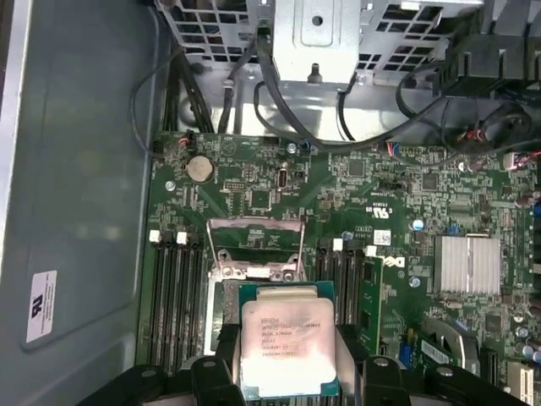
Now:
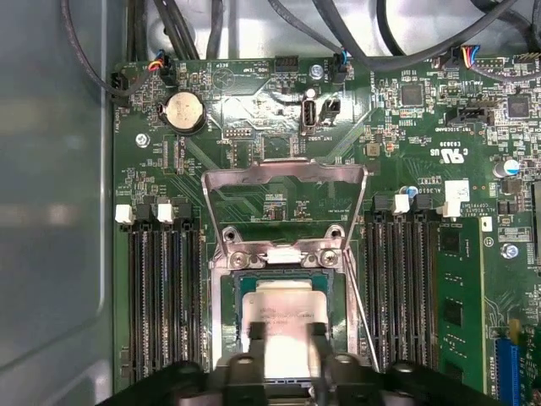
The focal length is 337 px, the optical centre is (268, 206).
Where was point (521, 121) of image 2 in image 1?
[430, 192]
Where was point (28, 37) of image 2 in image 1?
[113, 134]
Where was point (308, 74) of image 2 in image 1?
[286, 148]
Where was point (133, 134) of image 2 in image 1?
[163, 181]
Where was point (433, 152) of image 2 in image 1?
[367, 209]
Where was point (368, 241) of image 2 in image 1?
[317, 267]
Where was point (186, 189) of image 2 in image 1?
[196, 221]
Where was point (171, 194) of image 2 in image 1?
[186, 224]
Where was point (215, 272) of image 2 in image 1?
[212, 279]
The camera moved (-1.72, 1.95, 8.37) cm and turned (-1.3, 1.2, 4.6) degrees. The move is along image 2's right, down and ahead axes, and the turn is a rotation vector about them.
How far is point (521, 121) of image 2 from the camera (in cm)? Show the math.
Match in image 1: (430, 192)
Lens distortion: small
Without the rotation = (430, 192) rotated by (1.3, -1.2, -4.6) degrees = (420, 172)
Disparity in x = 420 - 521 = -101 px
Pixels from centre = 420 - 268 = 152 px
Depth = (focal length * move right - pixels from centre * move ahead) / disparity = (337 * (-1.72) - 152 * 8.37) / (-101) = (-579.64 - 1272.24) / (-101) = -1851.88 / (-101) = 18.3 cm
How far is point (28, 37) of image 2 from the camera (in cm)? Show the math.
Match in image 1: (113, 134)
Lens distortion: small
Without the rotation = (113, 134) rotated by (1.3, -1.2, -4.6) degrees = (98, 138)
Disparity in y = 138 - 37 = 101 px
Pixels from centre = 138 - 206 = -68 px
Depth = (focal length * move down - pixels from centre * move ahead) / disparity = (337 * 1.95 - (-68) * 8.37) / 101 = (657.15 - (-569.16)) / 101 = 1226.31 / 101 = 12.1 cm
